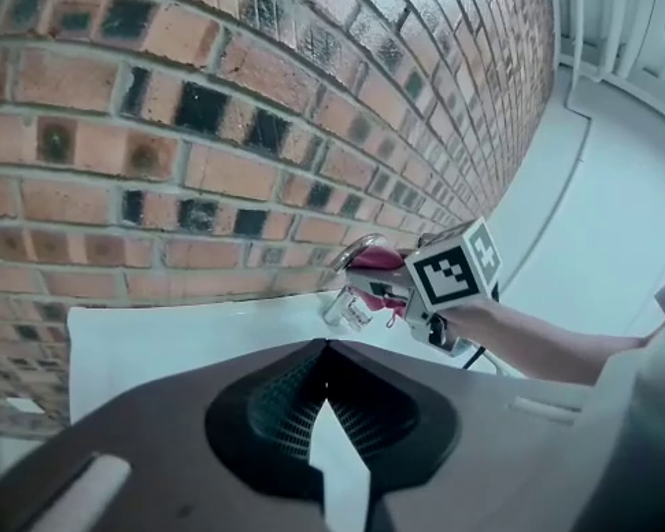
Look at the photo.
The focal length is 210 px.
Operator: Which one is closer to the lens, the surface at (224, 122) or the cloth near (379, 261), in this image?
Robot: The surface at (224, 122)
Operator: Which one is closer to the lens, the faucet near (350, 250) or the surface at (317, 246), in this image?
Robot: The faucet near (350, 250)
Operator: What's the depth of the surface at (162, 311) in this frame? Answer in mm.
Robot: 257 millimetres
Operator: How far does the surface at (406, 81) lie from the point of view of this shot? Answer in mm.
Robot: 243 millimetres
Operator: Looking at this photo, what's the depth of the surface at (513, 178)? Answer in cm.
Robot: 122.6 centimetres
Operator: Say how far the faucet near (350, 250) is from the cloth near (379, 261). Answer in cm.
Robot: 5.0 centimetres
